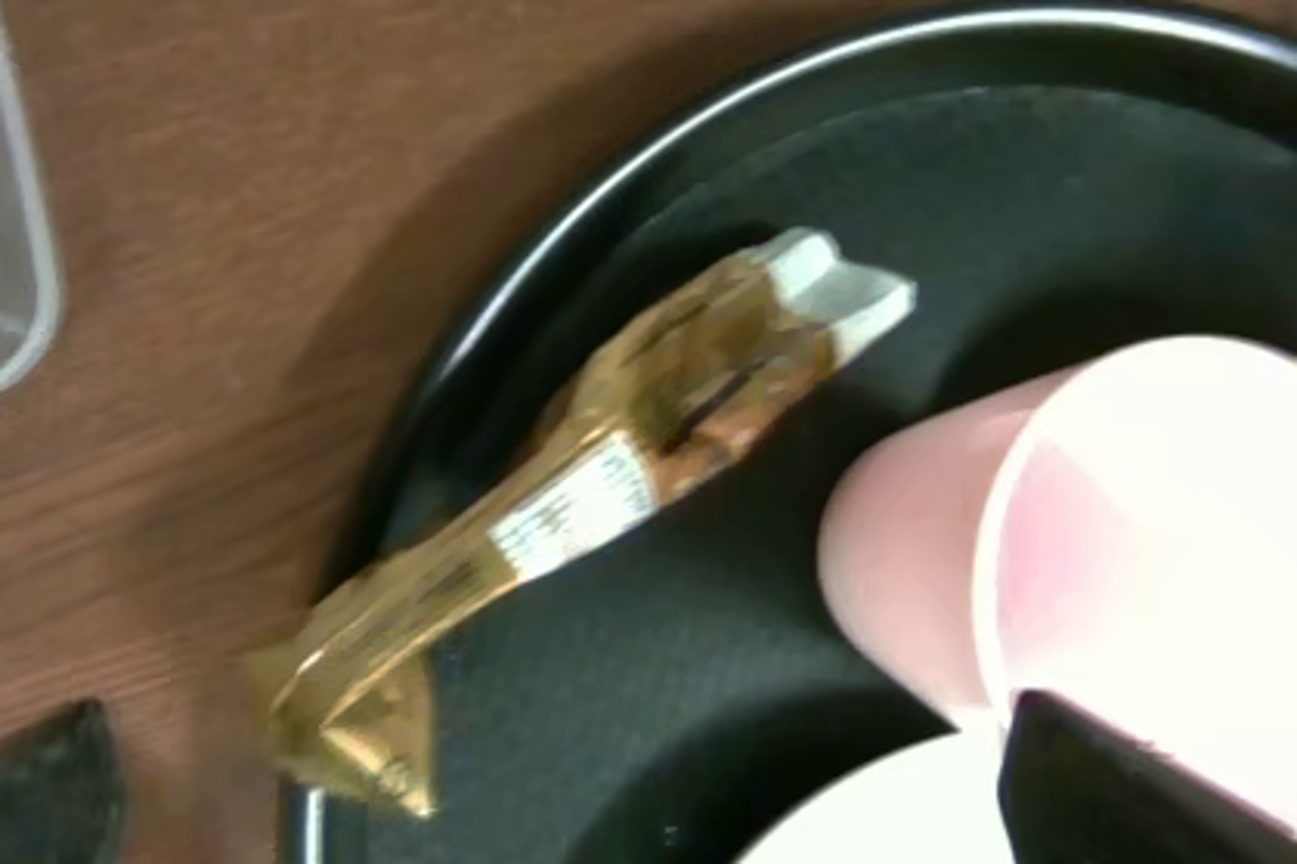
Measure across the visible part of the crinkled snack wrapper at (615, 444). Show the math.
True size ≈ 15.2 cm
Edge pixels: (298, 779), (816, 234)
Size in the image = √((816 − 298)² + (779 − 234)²) = 752 px
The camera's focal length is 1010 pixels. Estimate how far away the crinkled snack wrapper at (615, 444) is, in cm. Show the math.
Distance = focal length × true size / size in the image = 1010 × 15.2 / 752 = 20.4 cm
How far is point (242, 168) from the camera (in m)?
0.23
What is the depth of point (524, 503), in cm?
17.3
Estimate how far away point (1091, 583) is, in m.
0.20
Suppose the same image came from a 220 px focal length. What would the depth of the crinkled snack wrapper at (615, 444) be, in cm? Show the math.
Distance = focal length × true size / size in the image = 220 × 15.2 / 752 = 4.4 cm
